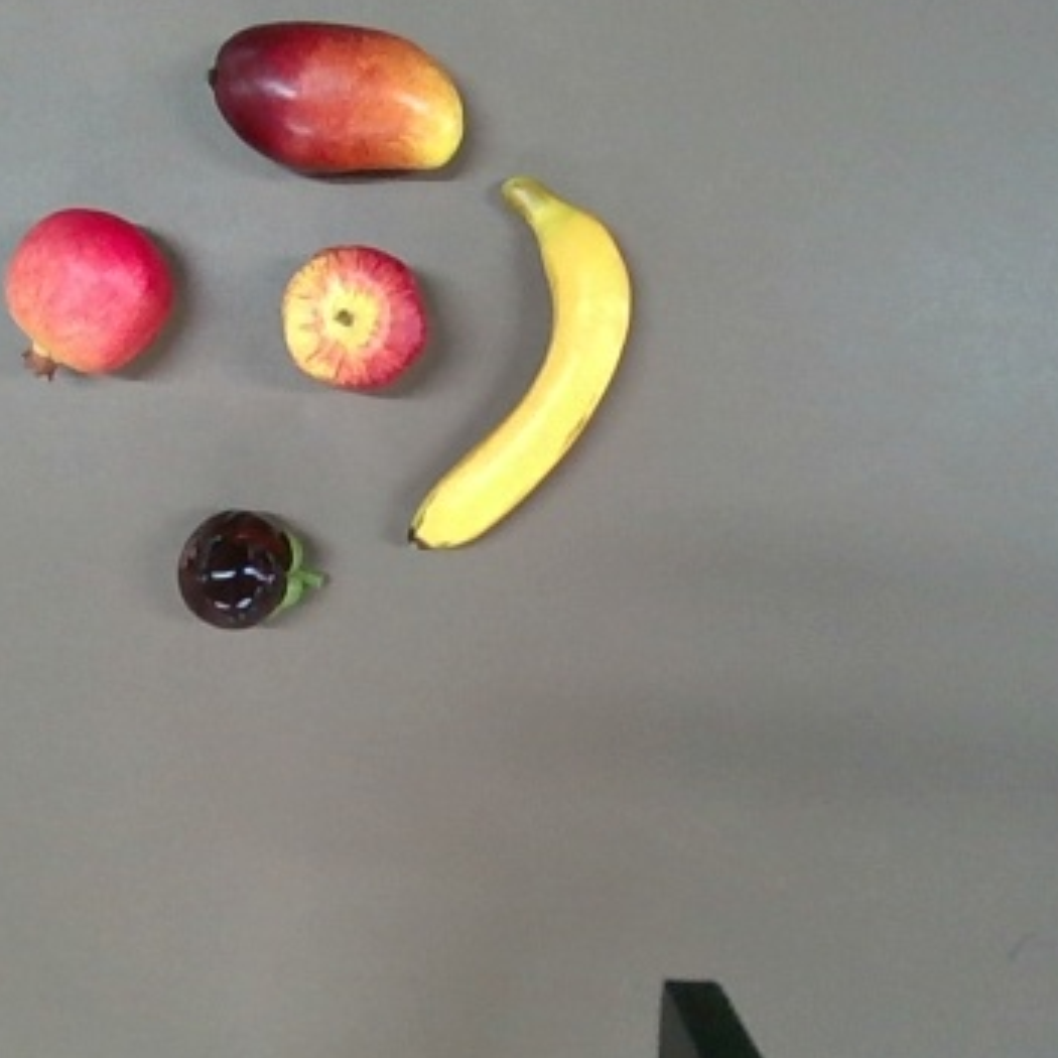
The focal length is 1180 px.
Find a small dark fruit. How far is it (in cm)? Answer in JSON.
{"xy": [234, 572], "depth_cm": 59.2}
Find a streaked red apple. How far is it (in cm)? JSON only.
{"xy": [355, 315], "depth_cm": 55.0}
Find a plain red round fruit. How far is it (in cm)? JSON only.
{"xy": [92, 294], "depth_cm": 55.5}
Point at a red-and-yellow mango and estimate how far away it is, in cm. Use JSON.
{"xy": [340, 101], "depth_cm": 54.1}
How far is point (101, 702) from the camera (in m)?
0.665
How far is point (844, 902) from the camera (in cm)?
66.0
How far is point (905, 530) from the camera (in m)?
0.618
